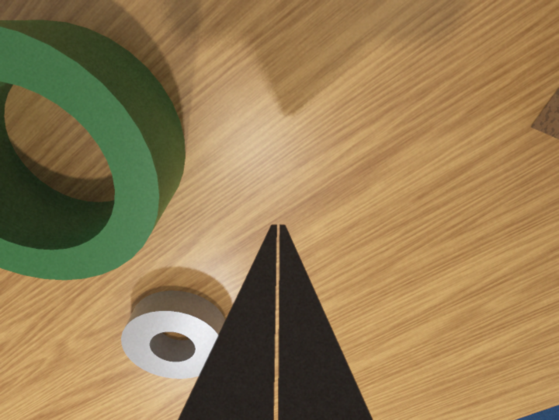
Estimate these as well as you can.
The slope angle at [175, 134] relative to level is 90 degrees.
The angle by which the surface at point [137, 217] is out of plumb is 90 degrees.
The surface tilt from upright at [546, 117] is 0 degrees.
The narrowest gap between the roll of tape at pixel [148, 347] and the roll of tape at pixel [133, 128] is 2 inches.
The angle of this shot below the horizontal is 60 degrees.
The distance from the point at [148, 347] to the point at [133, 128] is 7 inches.
